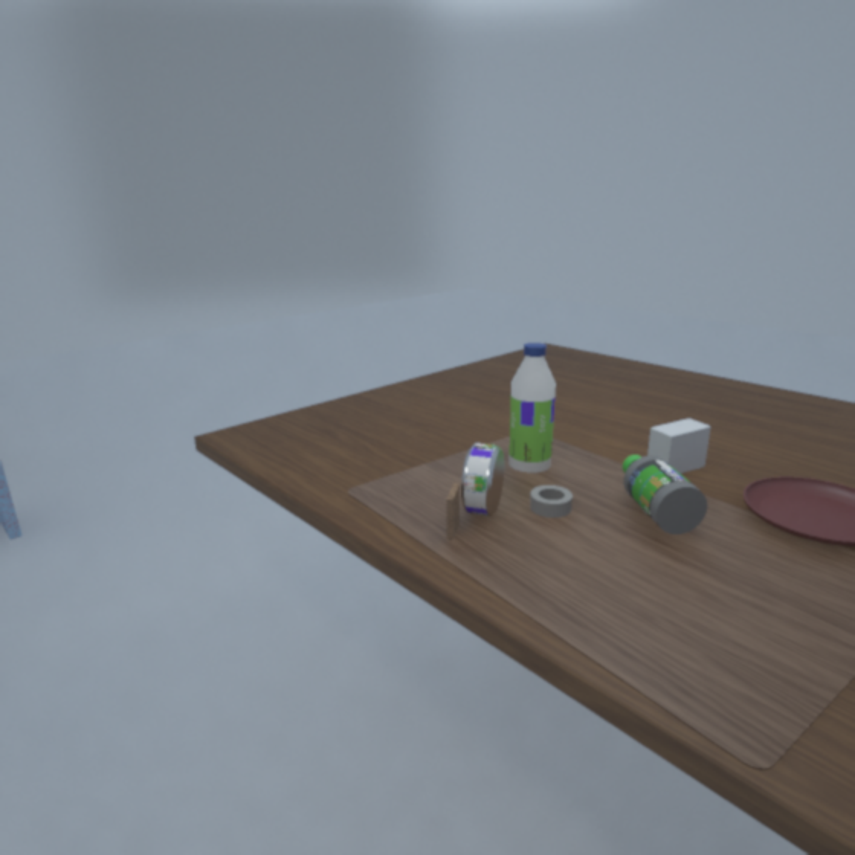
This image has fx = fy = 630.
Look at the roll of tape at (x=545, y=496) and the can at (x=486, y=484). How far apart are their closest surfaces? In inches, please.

Approximately 1.4 inches.

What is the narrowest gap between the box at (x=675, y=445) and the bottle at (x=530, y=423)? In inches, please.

Approximately 5.2 inches.

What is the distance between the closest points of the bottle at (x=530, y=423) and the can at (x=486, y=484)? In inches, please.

Approximately 3.4 inches.

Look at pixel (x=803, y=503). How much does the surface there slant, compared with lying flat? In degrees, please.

Approximately 0°.

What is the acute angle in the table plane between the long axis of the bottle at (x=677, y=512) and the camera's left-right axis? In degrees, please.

Approximately 83°.

